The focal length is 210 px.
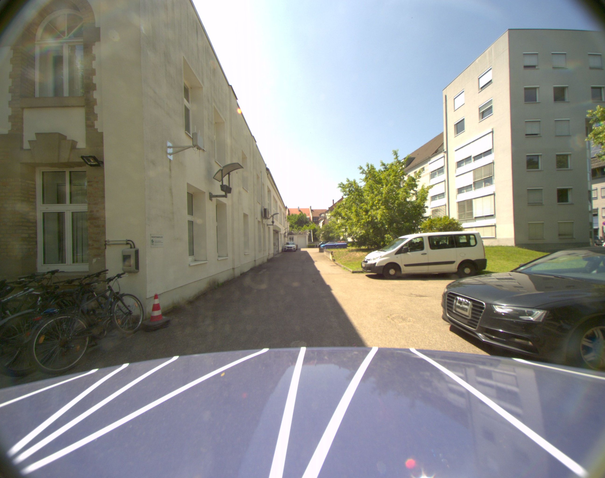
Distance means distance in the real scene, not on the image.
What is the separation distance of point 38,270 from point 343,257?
15.8 m

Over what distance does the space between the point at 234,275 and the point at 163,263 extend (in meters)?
4.85

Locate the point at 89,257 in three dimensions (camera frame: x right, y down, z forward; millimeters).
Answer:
(-4288, 318, 4243)

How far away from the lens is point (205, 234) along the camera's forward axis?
698 centimetres

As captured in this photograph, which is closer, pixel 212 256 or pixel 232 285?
pixel 212 256

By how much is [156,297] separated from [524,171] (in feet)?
92.5

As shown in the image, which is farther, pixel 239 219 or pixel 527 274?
pixel 239 219

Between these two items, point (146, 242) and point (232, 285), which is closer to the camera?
point (146, 242)

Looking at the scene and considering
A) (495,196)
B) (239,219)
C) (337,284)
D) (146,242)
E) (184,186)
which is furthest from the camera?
(495,196)

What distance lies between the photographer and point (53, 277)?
14.8 feet

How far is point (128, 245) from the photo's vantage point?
416cm

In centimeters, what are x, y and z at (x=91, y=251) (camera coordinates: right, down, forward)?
(-426, 20, 427)

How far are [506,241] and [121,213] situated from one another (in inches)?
1076

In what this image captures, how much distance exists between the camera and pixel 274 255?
81.6 feet

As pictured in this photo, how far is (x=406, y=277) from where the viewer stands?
28.6 ft

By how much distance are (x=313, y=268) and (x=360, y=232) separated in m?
4.93

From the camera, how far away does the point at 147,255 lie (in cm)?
433

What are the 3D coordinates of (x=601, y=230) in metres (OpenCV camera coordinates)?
(43.02, -1.58, 30.68)

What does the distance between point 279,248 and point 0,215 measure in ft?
88.6

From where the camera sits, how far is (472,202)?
23066 millimetres

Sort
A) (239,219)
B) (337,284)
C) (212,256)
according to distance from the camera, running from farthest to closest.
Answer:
(239,219), (337,284), (212,256)

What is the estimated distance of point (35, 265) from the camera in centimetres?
451

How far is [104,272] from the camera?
416 centimetres
